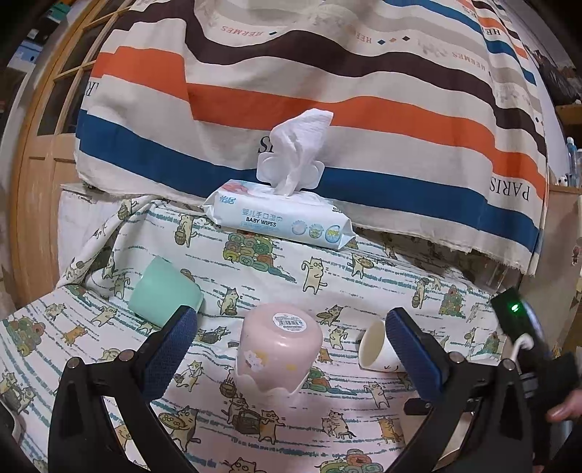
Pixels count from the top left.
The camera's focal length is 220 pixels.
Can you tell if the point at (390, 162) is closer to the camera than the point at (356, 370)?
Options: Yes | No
No
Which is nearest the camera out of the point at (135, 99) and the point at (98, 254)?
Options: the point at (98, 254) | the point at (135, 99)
the point at (135, 99)
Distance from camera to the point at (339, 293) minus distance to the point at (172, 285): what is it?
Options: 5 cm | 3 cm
5 cm
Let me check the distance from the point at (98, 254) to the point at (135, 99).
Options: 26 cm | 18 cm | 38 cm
26 cm
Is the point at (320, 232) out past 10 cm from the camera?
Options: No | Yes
Yes
